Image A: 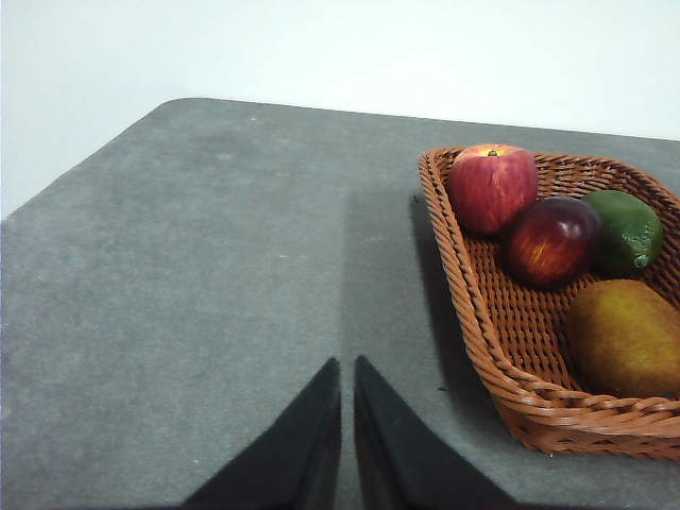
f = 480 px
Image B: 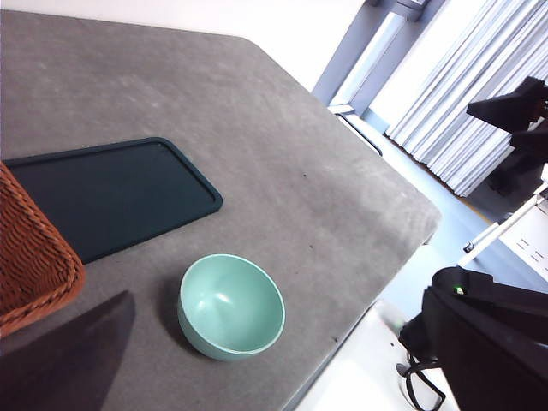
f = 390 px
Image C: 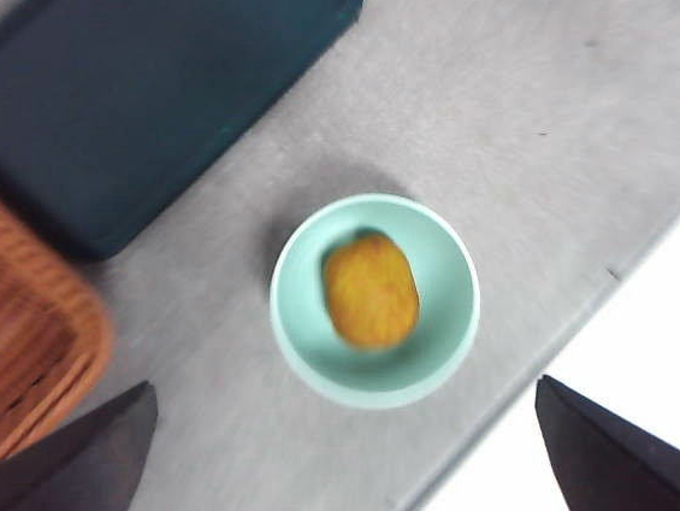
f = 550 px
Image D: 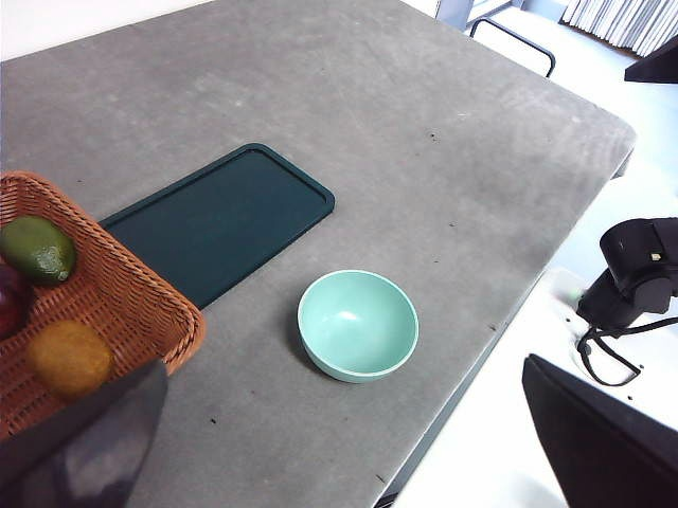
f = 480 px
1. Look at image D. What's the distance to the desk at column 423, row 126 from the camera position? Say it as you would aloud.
Seven hundred ninety-five millimetres
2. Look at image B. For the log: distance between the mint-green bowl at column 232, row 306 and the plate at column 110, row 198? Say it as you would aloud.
Two hundred seven millimetres
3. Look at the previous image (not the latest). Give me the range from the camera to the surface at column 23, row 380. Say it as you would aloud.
Three hundred forty-four millimetres
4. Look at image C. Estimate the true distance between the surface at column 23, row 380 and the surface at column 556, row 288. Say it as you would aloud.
Three hundred fifty millimetres
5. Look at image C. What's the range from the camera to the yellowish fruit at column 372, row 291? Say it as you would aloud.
Three hundred twenty-three millimetres
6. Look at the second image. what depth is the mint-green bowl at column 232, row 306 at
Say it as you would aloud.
Four hundred sixty-five millimetres
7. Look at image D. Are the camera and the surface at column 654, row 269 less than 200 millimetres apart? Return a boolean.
False
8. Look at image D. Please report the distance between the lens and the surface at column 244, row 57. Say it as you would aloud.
Eight hundred thirty-two millimetres
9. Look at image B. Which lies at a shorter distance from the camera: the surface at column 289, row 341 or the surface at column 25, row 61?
The surface at column 289, row 341
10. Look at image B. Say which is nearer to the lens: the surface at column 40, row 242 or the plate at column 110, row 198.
The surface at column 40, row 242
